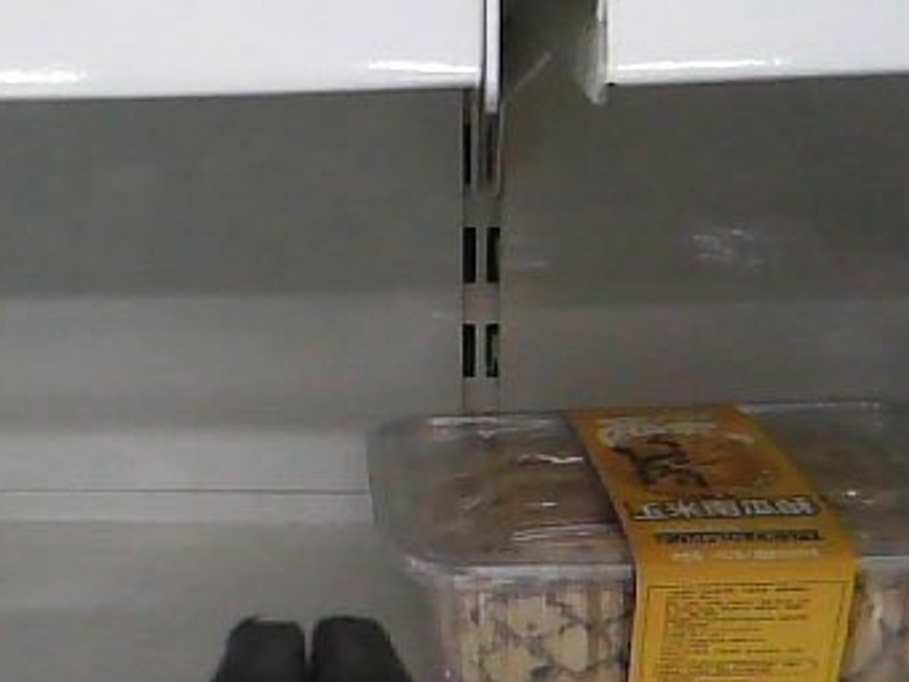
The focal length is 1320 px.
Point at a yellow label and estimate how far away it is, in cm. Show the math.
Pixel: (747, 562)
Edges: (638, 587), (855, 552)
Apparent size = √((855 − 638)² + (587 − 552)²) = 220 px
Real size ≈ 7.2 cm
Depth = focal length × real size / apparent size = 1320 × 7.2 / 220 = 43.2 cm
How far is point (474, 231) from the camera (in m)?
0.642
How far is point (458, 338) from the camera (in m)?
0.661
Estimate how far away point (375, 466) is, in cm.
54.9
